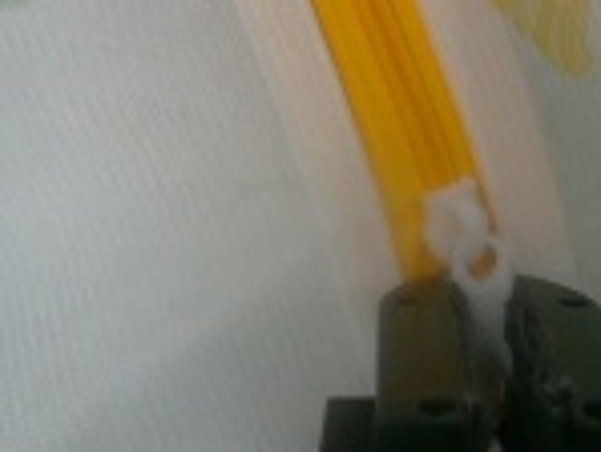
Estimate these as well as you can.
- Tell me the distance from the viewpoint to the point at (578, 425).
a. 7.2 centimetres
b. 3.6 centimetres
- a. 7.2 centimetres
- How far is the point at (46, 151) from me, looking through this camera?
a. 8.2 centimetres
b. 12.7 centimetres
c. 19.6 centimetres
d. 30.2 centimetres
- b. 12.7 centimetres
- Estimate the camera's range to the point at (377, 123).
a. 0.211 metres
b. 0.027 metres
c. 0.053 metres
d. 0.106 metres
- d. 0.106 metres
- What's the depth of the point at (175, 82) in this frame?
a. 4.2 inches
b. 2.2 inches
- a. 4.2 inches
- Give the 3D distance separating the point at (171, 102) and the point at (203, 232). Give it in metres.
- 0.016 metres
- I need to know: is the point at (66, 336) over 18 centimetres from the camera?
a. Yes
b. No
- b. No
